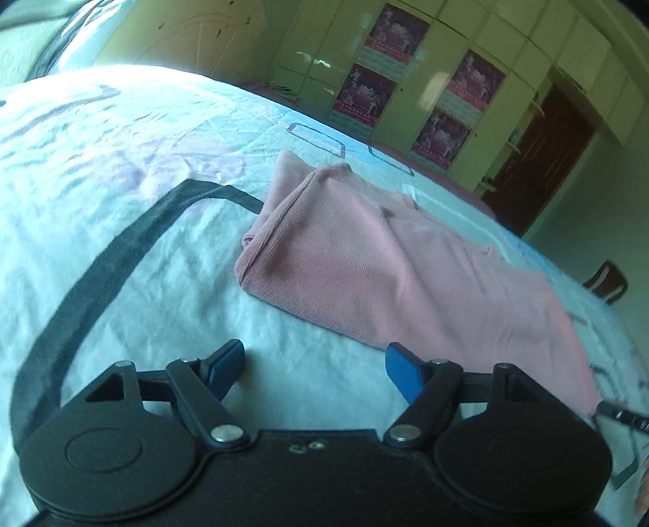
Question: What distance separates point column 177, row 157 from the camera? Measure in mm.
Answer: 249mm

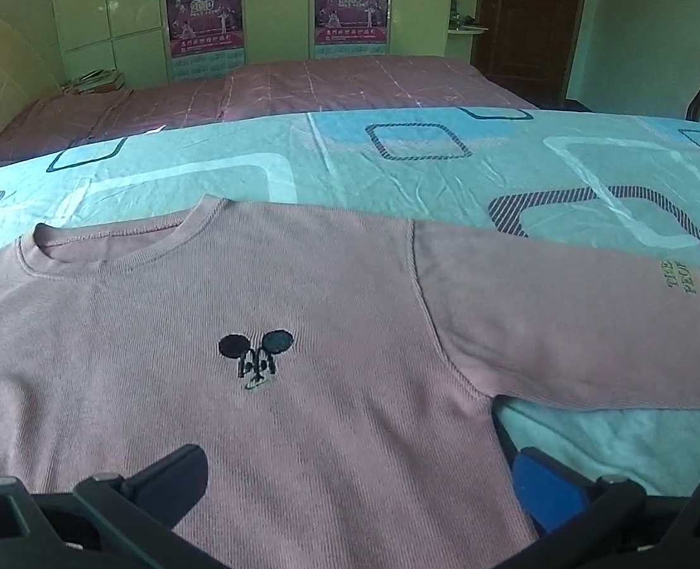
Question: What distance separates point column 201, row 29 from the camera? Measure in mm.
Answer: 2083mm

